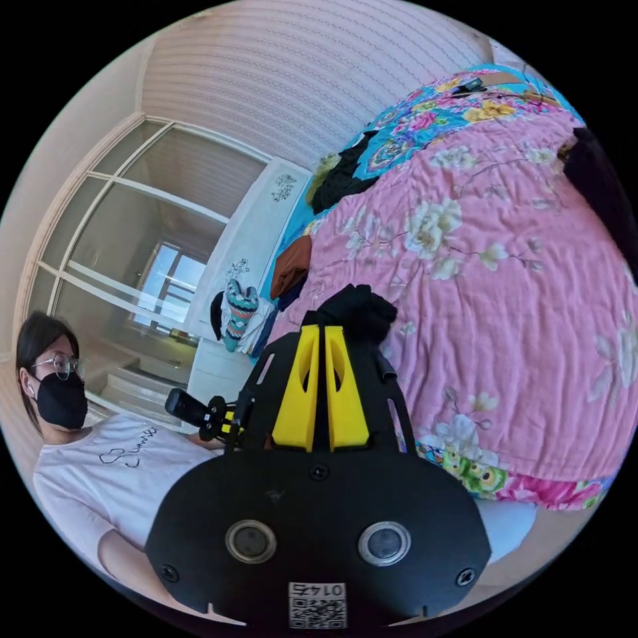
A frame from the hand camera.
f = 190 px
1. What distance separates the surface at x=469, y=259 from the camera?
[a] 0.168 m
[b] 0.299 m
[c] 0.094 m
b
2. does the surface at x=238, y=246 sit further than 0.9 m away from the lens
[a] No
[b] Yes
b
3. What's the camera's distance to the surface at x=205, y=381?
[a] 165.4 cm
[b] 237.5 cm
a
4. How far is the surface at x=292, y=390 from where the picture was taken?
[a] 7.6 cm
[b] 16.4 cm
a
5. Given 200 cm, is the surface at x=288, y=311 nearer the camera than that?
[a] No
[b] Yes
b
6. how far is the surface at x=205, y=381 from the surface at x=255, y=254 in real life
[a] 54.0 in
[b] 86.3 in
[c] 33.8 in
a
